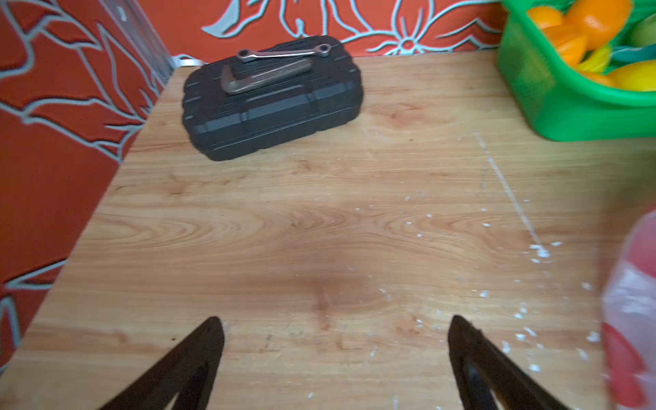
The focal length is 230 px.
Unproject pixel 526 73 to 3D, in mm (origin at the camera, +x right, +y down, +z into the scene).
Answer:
(267, -160, 318)

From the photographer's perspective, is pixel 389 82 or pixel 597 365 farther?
pixel 389 82

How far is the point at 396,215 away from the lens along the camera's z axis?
284mm

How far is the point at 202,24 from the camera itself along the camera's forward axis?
1.426 feet

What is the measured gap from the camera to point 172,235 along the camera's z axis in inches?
11.50

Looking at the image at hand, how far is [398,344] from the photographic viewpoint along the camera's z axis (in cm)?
22.1

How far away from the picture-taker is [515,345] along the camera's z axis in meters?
0.213

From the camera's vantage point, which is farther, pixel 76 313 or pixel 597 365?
pixel 76 313

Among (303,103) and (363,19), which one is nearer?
(303,103)

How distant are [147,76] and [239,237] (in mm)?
420

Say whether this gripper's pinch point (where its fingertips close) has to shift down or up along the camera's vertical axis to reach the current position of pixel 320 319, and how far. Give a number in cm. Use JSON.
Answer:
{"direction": "down", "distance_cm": 6.6}

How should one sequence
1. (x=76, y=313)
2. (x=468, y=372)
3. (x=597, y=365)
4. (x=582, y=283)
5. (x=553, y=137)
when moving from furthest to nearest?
1. (x=553, y=137)
2. (x=76, y=313)
3. (x=582, y=283)
4. (x=597, y=365)
5. (x=468, y=372)

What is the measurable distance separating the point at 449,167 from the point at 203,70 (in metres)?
0.375

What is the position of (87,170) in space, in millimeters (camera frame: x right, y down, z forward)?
(-379, -38, 354)

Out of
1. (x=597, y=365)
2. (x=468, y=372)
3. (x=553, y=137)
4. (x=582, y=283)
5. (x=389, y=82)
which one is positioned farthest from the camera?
(x=389, y=82)

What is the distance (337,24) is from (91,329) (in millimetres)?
544

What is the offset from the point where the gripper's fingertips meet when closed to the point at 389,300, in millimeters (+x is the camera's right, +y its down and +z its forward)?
(59, 49, 145)

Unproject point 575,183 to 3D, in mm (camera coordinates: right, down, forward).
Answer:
(303, -15, 288)

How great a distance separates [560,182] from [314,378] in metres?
0.359

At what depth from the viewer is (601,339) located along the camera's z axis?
0.211 metres

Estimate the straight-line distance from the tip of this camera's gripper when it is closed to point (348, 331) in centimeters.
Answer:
15.4

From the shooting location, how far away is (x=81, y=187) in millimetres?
346

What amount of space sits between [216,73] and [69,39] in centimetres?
22.5

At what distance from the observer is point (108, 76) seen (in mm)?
389

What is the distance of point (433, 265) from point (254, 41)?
19.39 inches

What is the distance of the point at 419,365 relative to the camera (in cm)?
21.2

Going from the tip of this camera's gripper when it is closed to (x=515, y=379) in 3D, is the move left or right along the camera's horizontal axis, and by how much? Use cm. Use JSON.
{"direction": "right", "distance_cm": 5.1}
